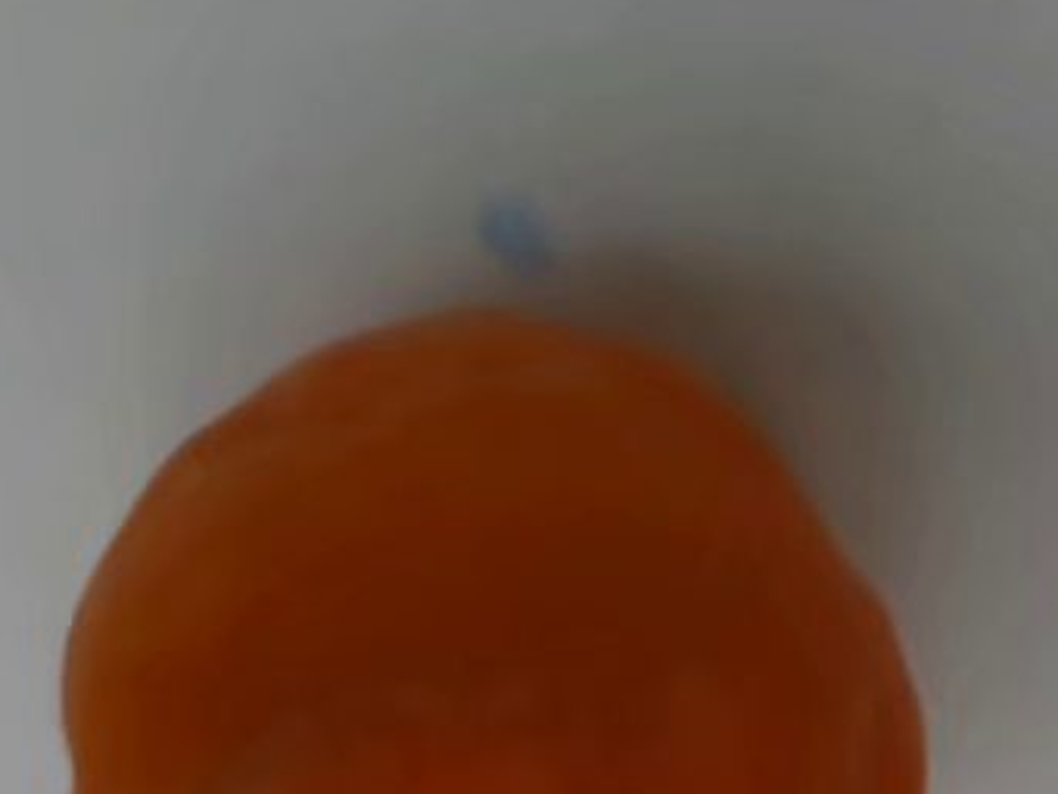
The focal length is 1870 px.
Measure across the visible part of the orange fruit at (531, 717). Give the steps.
Actual size: about 7.5 cm
Endpoints: (66, 717), (919, 717)
Size in the image = 919 - 66 = 853 px
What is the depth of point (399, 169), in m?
0.19
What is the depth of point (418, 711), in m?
0.14
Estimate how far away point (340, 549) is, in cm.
15.0
